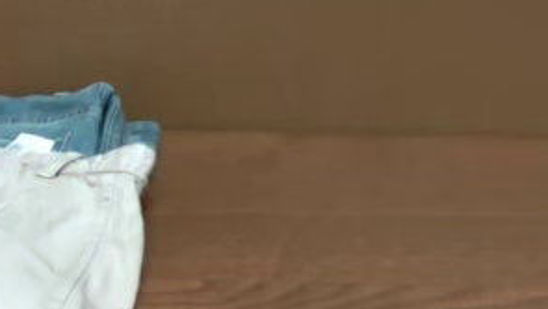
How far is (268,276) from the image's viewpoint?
1.354ft

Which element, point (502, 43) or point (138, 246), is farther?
point (502, 43)

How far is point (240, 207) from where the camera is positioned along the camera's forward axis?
0.50m

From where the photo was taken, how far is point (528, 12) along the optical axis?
0.56m

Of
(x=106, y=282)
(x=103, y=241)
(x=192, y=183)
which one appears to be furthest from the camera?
(x=192, y=183)

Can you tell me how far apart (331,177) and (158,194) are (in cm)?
15.3

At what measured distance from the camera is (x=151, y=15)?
61.3 cm

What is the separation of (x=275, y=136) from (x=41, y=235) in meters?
0.28

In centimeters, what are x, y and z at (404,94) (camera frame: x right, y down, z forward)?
(13.2, -6.0, 61.1)

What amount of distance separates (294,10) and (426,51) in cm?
13.3

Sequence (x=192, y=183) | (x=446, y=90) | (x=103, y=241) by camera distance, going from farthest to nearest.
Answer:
1. (x=446, y=90)
2. (x=192, y=183)
3. (x=103, y=241)

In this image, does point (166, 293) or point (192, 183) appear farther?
point (192, 183)

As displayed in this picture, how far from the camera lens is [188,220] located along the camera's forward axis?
48.7cm

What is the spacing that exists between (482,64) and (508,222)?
0.614 ft

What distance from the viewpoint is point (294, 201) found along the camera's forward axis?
507 millimetres

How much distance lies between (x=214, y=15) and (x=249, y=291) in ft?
1.01

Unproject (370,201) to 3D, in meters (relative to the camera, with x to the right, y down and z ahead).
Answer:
(0.082, 0.040, 0.503)

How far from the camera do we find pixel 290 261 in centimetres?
42.8

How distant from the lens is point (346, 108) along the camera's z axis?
0.63 meters

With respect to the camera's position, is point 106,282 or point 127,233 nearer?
point 106,282

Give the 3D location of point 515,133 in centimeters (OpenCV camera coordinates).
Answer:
(25.0, -2.2, 61.2)

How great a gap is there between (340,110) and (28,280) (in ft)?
1.19

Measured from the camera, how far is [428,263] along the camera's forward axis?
419 mm
